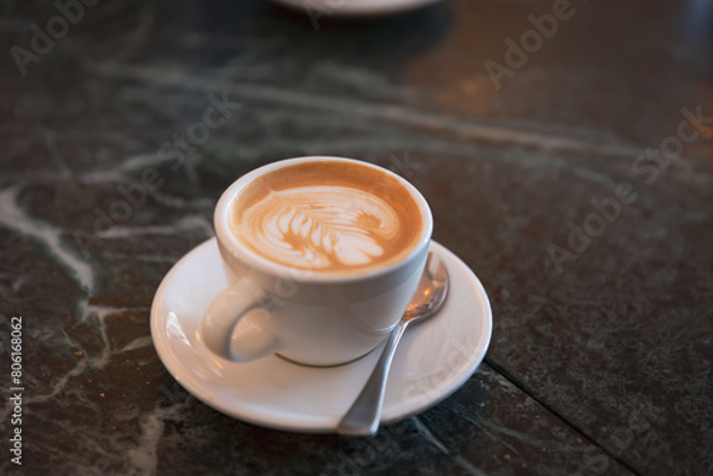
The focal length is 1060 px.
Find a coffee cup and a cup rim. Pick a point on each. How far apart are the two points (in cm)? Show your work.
Coffee cup: pixel (314, 260), depth: about 46.4 cm
Cup rim: pixel (308, 272), depth: about 44.1 cm
Offset across the image: about 0.5 cm
Depth offset = 46.4 - 44.1 = 2.3 cm
Distance = sqrt(offset across the image^2 + depth offset^2) = sqrt(0.5^2 + 2.3^2) = 2.4 cm
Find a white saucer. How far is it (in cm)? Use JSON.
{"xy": [317, 386], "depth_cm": 46.5}
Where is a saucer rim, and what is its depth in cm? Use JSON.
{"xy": [304, 422], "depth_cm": 43.4}
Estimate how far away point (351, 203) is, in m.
0.51
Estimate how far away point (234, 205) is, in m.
0.49
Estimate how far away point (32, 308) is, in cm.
52.3
